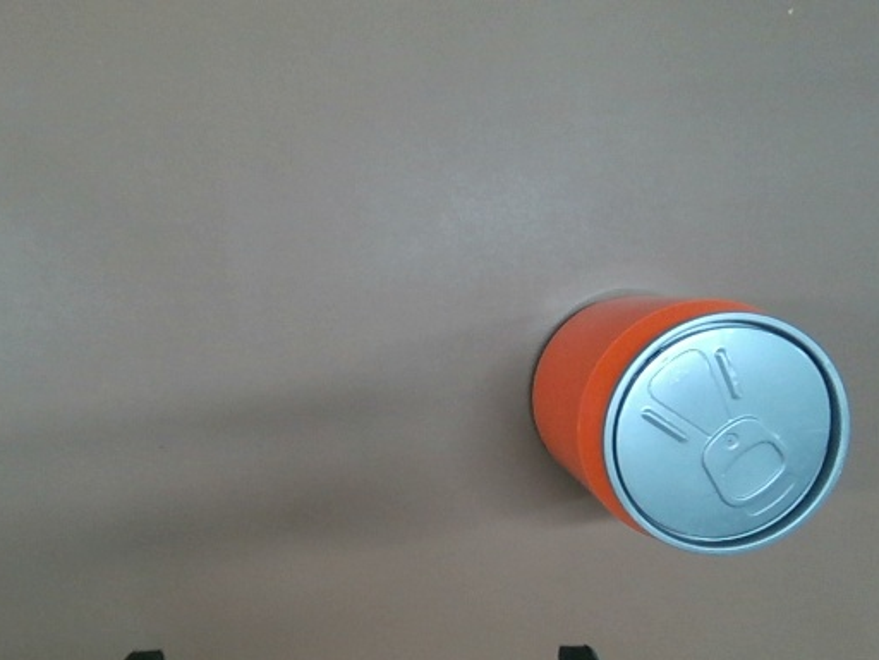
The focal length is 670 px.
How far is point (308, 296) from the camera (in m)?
0.619
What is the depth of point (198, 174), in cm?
59.7
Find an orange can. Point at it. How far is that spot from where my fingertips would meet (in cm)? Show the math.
Where the fingertips would meet: pixel (364, 657), depth ≈ 16.4 cm
Orange can: pixel (699, 413), depth ≈ 43.8 cm
Ahead = object depth - fingertip depth = 43.8 - 16.4 = 27.4 cm
Right of the fingertips ≈ 20.4 cm
Down from the fingertips ≈ -6.1 cm
Distance = sqrt(ahead^2 + right^2 + down^2) = sqrt(27.4^2 + 20.4^2 + (-6.1)^2) = 34.7 cm
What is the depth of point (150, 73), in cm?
58.0
